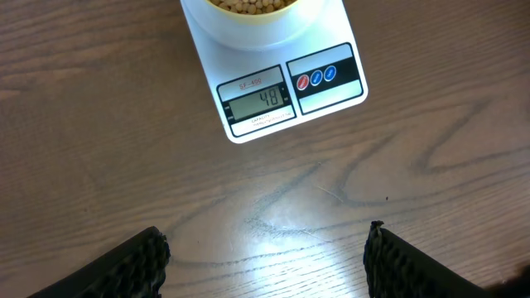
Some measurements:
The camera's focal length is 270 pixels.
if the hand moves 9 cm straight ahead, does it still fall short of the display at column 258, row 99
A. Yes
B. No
A. Yes

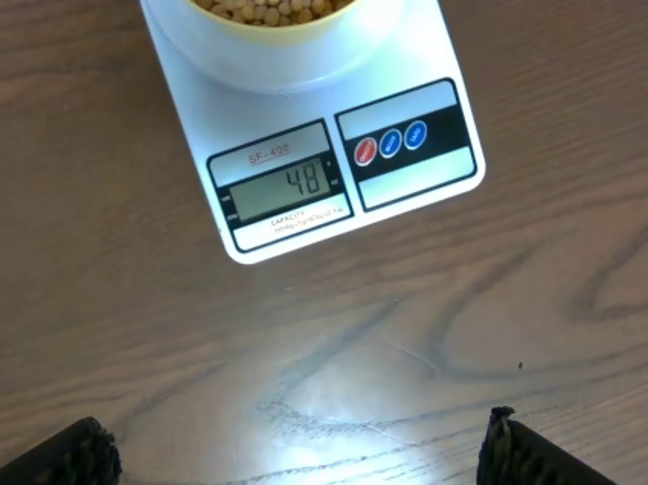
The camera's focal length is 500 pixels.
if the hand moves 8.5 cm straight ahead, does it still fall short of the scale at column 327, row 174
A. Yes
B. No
A. Yes

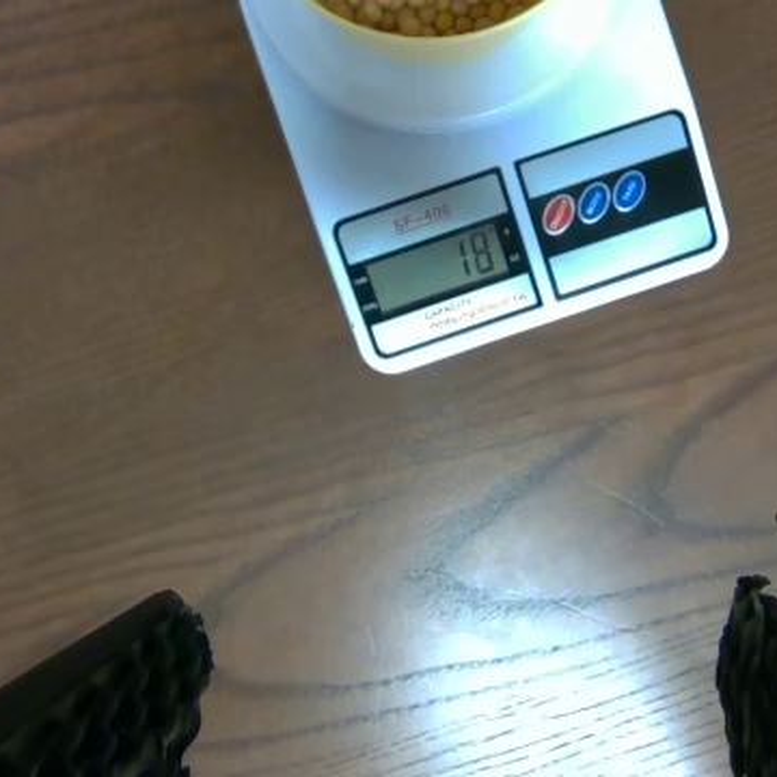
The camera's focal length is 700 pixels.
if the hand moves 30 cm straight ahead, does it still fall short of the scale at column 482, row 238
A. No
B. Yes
A. No

